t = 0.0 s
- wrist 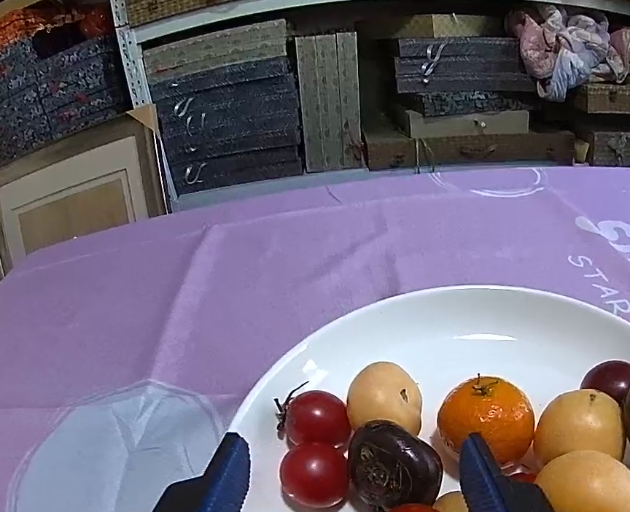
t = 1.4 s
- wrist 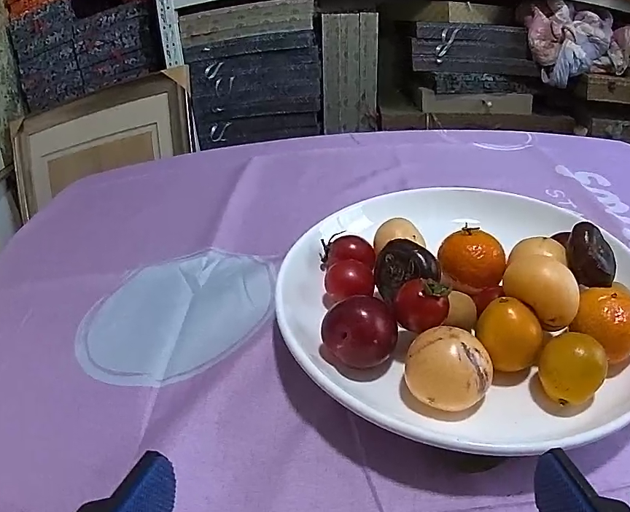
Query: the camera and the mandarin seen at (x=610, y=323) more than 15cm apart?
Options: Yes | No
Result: Yes
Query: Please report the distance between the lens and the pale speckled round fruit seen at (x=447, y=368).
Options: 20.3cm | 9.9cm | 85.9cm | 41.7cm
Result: 20.3cm
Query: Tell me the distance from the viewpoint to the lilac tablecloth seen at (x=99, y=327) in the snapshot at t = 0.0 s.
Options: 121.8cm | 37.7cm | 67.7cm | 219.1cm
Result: 37.7cm
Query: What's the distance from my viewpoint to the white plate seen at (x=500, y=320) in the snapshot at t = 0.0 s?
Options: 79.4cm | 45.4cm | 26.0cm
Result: 26.0cm
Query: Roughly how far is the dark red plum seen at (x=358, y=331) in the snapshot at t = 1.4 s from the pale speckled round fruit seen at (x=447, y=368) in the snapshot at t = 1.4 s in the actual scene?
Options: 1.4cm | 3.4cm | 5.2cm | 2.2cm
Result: 5.2cm
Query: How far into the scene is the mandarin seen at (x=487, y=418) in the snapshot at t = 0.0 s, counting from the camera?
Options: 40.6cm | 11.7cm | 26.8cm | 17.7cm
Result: 17.7cm
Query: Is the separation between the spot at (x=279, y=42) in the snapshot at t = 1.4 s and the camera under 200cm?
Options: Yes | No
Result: Yes
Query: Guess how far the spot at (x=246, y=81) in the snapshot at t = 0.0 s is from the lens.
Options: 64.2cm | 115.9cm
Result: 115.9cm
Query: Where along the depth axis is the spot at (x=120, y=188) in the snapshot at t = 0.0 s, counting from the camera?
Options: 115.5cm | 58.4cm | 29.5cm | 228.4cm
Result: 115.5cm
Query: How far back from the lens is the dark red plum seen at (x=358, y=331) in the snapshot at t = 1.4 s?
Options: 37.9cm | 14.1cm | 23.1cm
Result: 23.1cm
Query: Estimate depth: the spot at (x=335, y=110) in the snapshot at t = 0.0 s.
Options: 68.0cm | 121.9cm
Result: 121.9cm
